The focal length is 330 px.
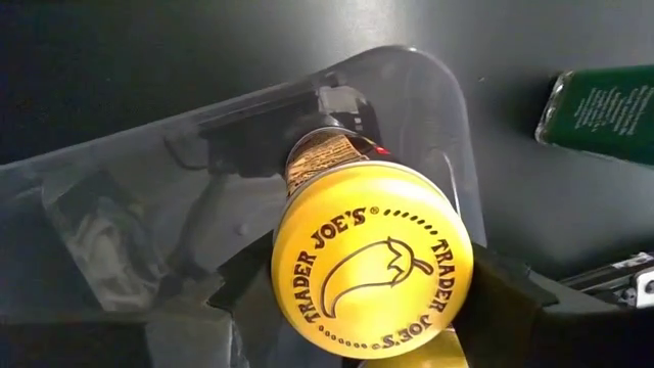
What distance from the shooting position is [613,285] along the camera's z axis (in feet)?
0.713

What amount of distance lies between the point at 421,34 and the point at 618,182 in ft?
0.549

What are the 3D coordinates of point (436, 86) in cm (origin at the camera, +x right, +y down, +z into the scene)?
(5.7, -5.4, 18.2)

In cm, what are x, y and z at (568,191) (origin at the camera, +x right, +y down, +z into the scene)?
(15.2, 0.4, 21.2)

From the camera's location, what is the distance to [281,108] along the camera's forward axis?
173 millimetres

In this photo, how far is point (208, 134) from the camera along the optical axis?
171 millimetres

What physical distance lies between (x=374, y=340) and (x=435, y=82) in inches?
5.74

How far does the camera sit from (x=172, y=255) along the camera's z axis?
186 mm

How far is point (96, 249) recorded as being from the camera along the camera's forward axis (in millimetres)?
180

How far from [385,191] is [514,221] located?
7.04 inches

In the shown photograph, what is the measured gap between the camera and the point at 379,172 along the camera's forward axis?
73 millimetres

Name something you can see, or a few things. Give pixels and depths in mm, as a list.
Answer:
- yellow lid [296,276]: 74 mm
- yellow-lidded spice jar [372,259]: 74 mm

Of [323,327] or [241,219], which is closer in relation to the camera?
[323,327]

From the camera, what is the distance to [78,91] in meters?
0.158

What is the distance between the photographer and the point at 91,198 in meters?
0.172

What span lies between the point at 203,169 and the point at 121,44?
0.069 meters

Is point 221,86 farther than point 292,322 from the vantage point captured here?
Yes

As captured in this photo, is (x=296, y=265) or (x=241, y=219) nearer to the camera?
(x=296, y=265)
